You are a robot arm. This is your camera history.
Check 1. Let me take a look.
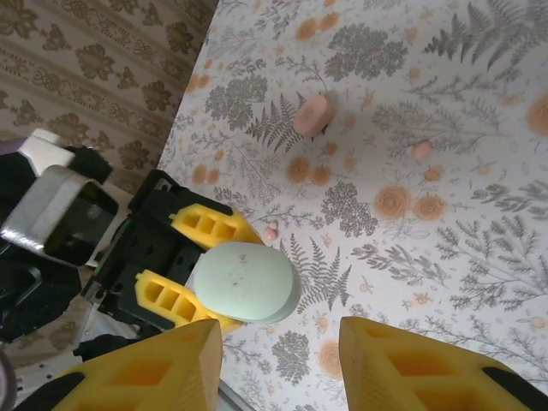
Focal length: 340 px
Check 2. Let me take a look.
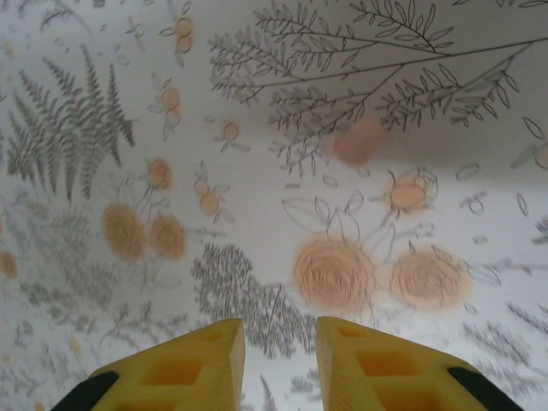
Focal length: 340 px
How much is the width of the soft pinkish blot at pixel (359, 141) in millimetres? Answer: 15 mm
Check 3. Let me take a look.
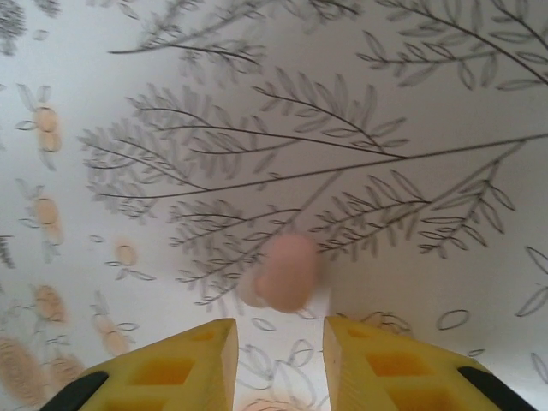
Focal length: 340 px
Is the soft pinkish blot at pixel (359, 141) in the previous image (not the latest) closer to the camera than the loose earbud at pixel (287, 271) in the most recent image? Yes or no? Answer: No
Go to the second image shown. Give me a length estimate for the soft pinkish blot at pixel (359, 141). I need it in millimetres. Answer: 23 mm
